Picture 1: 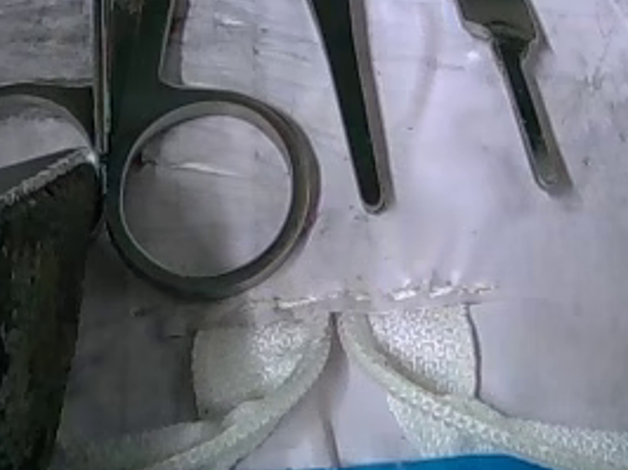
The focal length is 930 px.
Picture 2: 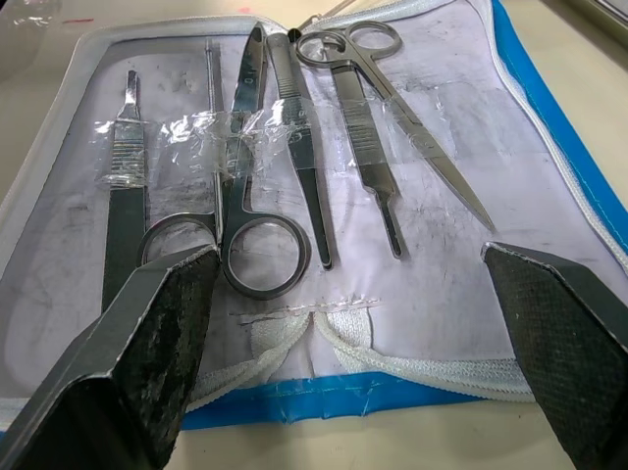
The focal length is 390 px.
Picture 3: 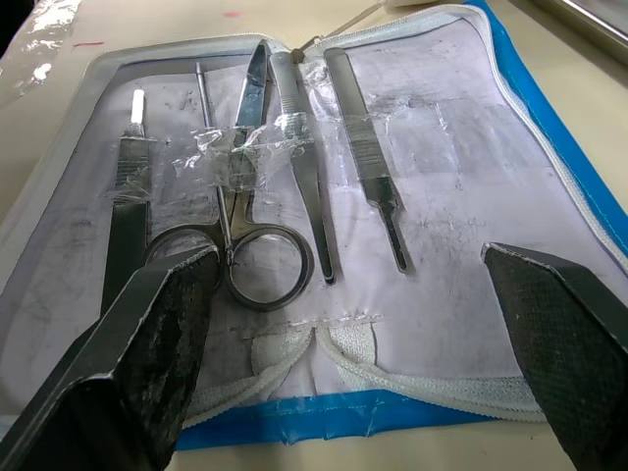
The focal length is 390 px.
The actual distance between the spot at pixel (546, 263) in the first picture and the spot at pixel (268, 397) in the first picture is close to 1.3 inches.
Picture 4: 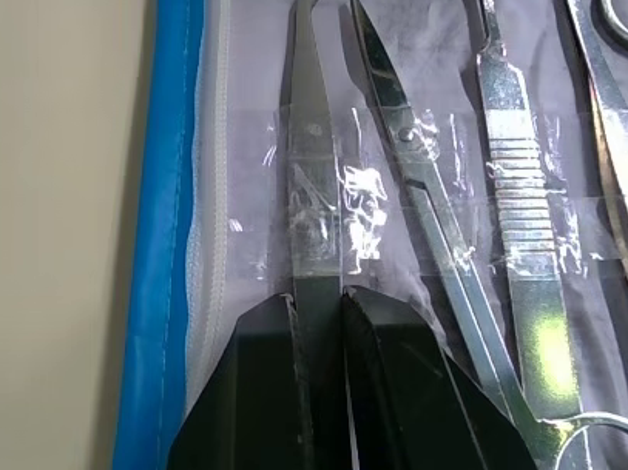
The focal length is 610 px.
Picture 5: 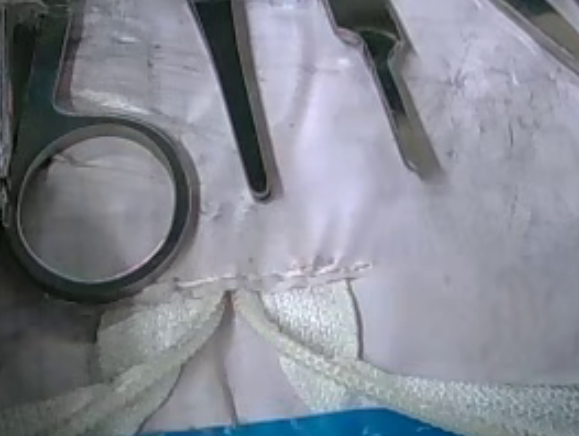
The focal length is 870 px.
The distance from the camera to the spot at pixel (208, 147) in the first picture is 4.2 inches.
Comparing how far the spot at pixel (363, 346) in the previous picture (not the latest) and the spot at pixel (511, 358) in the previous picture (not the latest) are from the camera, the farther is the spot at pixel (511, 358) in the previous picture (not the latest).
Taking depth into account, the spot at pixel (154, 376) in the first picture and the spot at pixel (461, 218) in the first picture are 1.4 inches apart.
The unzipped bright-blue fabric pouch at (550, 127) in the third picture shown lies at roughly 4.9 inches from the camera.
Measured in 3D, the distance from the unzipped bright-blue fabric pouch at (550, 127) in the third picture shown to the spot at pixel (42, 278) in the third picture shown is 6.3 inches.
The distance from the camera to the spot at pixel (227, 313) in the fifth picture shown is 3.8 inches.
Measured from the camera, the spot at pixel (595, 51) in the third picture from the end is 6.1 inches away.
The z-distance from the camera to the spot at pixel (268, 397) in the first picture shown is 3.6 inches.
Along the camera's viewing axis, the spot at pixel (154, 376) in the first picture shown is 3.7 inches out.
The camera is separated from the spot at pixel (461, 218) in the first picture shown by 4.0 inches.
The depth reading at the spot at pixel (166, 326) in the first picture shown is 3.8 inches.
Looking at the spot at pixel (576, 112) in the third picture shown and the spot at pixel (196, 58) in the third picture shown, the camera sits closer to the spot at pixel (576, 112) in the third picture shown.
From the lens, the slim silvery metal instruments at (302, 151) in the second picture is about 4.7 inches away.
